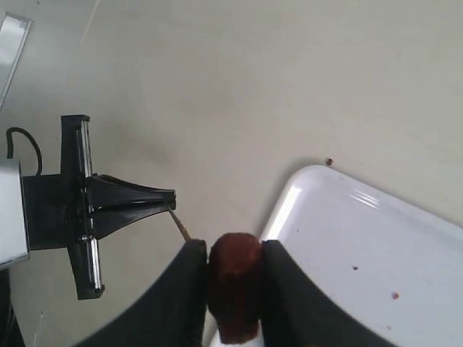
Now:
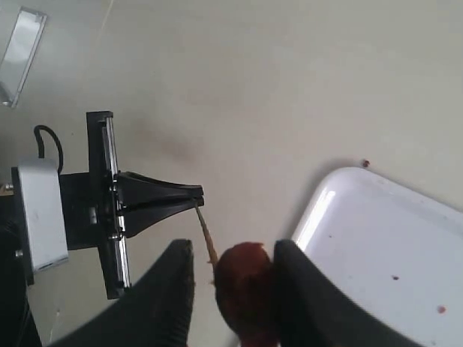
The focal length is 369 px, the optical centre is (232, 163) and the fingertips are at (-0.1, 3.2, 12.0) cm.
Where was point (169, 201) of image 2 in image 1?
[142, 204]
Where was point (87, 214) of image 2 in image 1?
[55, 215]
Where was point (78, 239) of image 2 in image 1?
[45, 239]
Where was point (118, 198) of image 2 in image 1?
[87, 200]
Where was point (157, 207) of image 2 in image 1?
[130, 209]
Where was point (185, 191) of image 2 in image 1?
[158, 195]
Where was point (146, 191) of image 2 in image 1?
[118, 194]
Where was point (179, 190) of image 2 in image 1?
[153, 194]
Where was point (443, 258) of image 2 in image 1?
[396, 248]
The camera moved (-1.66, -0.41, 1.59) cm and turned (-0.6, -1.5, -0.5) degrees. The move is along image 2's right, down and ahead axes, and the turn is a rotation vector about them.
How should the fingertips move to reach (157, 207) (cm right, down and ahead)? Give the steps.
Same point in image 1: (130, 209)
Lens distortion: small
Corrected for the turn = (130, 209) rotated by (0.6, 1.5, 0.5) degrees = (140, 204)
Disparity in x = 140 - 157 = -17 px
Pixels from centre = 140 - 232 = -92 px
Depth = (focal length * move right - pixels from centre * move ahead) / disparity = (369 * (-1.66) - (-92) * 1.59) / (-17) = (-612.54 - (-146.28)) / (-17) = -466.26 / (-17) = 27.4 cm
Right of the camera = (x - centre x) * depth / focal length = (157 - 232) * 27.4 / 369 = -5.6 cm
Down from the camera = (y - centre y) * depth / focal length = (207 - 163) * 27.4 / 369 = 3.3 cm
From the fingertips = (right, down, depth) - fingertips = (-5.6, 3.3, 27.4) - (-0.1, 3.2, 12.0) = (-5.5, 0.1, 15.4) cm
Would closing now pinch that exact spot? no
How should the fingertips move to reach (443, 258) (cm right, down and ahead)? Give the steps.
Same point in image 1: (396, 248)
Lens distortion: small
Corrected for the turn = (396, 248) rotated by (0.6, 1.5, 0.5) degrees = (407, 246)
Disparity in x = 407 - 443 = -36 px
Pixels from centre = 407 - 232 = 175 px
Depth = (focal length * move right - pixels from centre * move ahead) / disparity = (369 * (-1.66) - 175 * 1.59) / (-36) = (-612.54 - 278.25) / (-36) = -890.79 / (-36) = 24.7 cm
Right of the camera ~ 13.9 cm
Down from the camera ~ 6.3 cm
From the fingertips = (right, down, depth) - fingertips = (13.9, 6.3, 24.7) - (-0.1, 3.2, 12.0) = (14.0, 3.1, 12.7) cm
Would closing now pinch that exact spot? no
